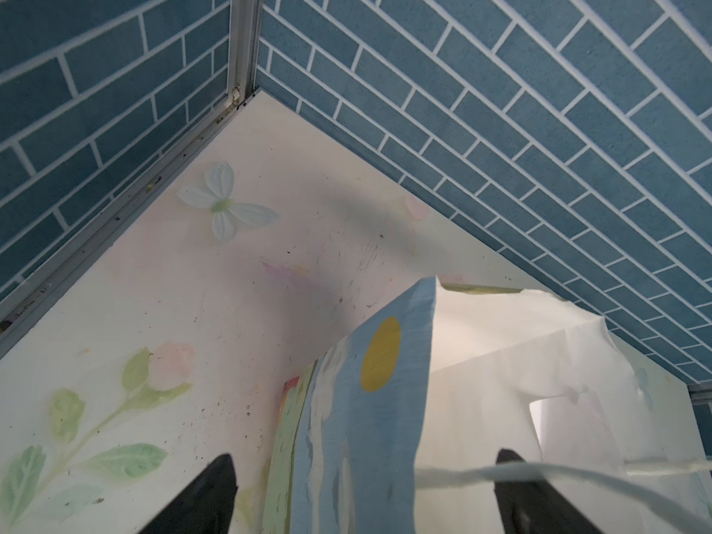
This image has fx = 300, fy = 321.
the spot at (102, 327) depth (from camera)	293 mm.
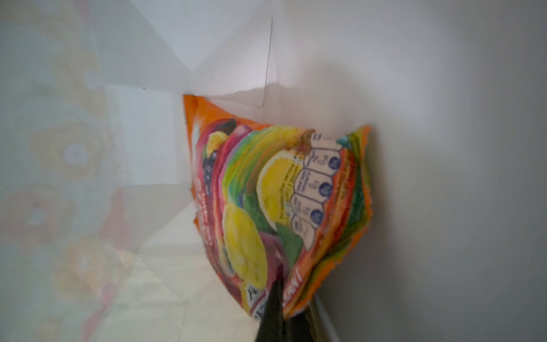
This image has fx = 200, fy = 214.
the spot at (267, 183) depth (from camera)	87 mm.
